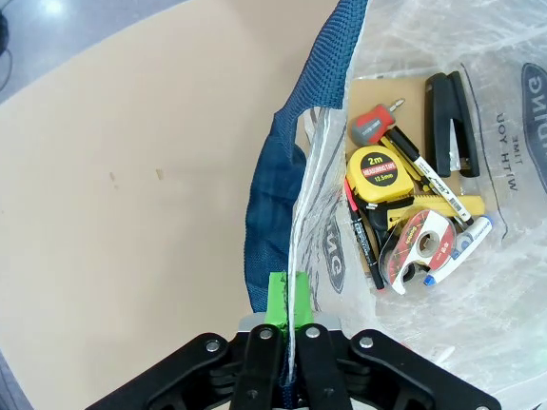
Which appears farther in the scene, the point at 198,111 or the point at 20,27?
the point at 20,27

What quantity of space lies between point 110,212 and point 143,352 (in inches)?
6.87

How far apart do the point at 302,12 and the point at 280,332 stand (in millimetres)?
365

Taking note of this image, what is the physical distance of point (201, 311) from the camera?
0.375 m

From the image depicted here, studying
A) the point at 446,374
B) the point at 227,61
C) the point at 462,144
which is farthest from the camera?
the point at 227,61

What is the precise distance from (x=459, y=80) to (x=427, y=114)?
53mm

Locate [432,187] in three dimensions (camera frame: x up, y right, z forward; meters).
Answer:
(0.018, 0.163, 0.330)

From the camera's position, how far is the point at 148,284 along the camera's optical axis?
37.4 cm

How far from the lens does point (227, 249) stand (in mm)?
371

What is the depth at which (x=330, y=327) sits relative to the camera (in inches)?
4.49

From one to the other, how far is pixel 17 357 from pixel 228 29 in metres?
0.544

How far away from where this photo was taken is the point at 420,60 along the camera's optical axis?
1.076ft

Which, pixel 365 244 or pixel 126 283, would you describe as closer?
pixel 365 244

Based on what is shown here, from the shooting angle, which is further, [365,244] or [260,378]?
[365,244]

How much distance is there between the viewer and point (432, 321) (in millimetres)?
316

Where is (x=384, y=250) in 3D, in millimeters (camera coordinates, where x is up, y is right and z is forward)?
(-44, 109, 324)

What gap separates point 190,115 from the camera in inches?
14.37

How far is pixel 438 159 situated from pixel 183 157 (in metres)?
0.270

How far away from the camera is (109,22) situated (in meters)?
1.243

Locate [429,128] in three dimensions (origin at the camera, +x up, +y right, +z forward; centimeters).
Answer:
(8.1, 16.4, 33.4)

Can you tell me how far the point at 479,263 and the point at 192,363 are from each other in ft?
1.076

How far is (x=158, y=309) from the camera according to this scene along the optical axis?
375 mm

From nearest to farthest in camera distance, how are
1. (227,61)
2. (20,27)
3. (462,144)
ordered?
(462,144) → (227,61) → (20,27)
